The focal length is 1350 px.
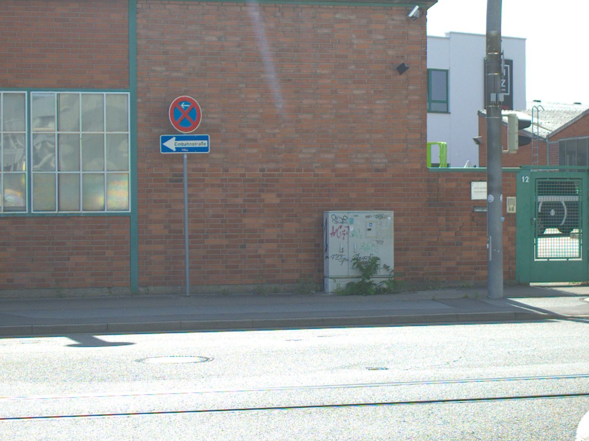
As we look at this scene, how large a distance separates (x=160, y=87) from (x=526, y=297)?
22.5ft

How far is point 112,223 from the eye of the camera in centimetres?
2204

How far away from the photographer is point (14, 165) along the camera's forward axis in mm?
21742

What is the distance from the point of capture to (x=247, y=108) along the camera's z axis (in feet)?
73.6

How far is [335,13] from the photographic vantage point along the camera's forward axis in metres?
22.7

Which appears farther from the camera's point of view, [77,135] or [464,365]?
[77,135]

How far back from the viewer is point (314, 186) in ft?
74.5

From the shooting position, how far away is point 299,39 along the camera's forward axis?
74.3ft

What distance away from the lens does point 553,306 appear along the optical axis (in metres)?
21.0

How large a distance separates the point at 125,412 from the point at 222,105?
1291 centimetres

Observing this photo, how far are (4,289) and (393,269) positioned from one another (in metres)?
6.37

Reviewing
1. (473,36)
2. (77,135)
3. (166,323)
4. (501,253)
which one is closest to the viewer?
(166,323)

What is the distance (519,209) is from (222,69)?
568cm

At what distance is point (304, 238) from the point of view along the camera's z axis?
74.4ft

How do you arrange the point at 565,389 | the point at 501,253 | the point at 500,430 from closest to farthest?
1. the point at 500,430
2. the point at 565,389
3. the point at 501,253

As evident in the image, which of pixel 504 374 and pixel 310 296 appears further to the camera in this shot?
pixel 310 296

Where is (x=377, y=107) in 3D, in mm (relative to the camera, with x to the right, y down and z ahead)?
(1402, -1892, 22869)

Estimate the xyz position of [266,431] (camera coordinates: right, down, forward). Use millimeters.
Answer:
(-187, 1402, 9021)

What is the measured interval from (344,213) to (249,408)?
12.3m

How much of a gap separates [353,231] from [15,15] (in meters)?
6.48

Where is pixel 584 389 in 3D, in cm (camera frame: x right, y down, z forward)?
(232, 135, 1085)

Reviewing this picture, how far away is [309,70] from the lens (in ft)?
74.3

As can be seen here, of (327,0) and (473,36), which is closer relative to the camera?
(327,0)
